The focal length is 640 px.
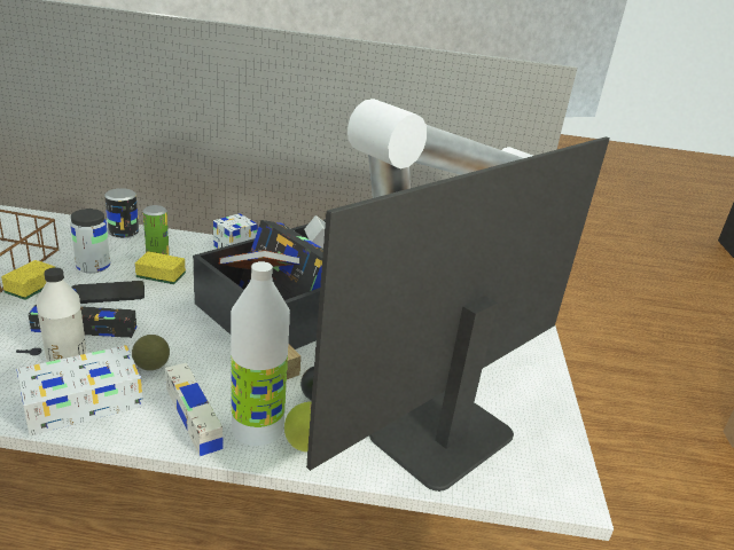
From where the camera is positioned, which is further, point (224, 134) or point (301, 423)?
point (224, 134)

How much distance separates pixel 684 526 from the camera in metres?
1.893

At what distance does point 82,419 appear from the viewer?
1049 millimetres

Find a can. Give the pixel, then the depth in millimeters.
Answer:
(122, 213), 1589 millimeters

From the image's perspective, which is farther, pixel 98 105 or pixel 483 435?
pixel 98 105

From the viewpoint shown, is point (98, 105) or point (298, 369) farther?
point (98, 105)

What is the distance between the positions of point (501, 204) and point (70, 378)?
29.26 inches

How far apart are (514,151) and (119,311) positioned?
0.856 m

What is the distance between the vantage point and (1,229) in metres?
1.536

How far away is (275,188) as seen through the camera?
189.8 centimetres

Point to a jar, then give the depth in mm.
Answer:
(90,241), 1419 mm

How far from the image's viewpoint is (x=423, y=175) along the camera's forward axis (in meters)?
1.831

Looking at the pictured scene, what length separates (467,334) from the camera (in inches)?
37.89

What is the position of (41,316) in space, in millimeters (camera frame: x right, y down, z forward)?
(-565, 73, 1111)

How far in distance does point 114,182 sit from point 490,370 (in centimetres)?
130.0

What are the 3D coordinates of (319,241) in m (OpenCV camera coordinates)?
(-0.105, -0.075, 1.413)

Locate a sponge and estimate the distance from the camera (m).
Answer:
[161,267], 1.441 m

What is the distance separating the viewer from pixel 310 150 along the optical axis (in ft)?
6.007

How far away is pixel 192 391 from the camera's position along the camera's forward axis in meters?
1.073

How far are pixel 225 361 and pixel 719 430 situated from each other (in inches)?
75.75

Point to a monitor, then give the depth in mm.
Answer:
(440,306), 913 mm
